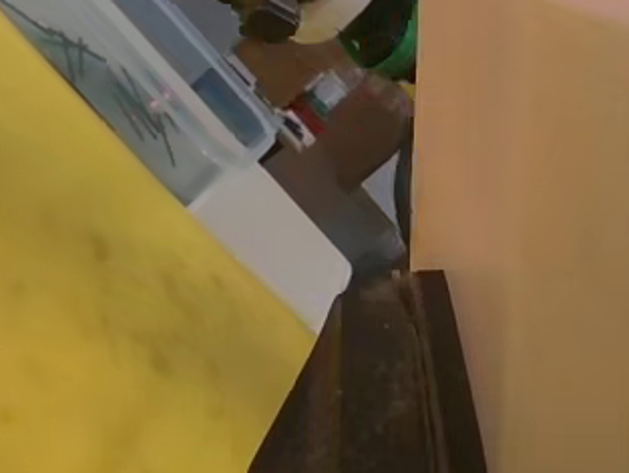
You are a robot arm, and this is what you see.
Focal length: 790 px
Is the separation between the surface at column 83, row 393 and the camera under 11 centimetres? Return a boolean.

false

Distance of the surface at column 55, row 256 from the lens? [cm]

29.0 centimetres

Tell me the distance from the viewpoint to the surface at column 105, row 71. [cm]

42.0 centimetres

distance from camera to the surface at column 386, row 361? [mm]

68 millimetres

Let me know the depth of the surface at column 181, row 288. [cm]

34.7 centimetres

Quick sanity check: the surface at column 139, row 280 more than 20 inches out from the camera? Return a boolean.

false

